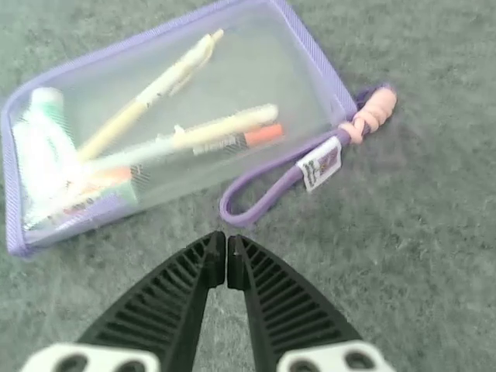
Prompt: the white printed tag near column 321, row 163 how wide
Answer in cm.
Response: 2.8 cm

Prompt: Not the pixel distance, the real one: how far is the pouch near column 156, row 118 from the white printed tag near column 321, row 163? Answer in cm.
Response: 11.9 cm

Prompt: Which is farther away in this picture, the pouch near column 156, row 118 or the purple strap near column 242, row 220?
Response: the pouch

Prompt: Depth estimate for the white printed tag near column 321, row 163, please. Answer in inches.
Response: 8.4 in

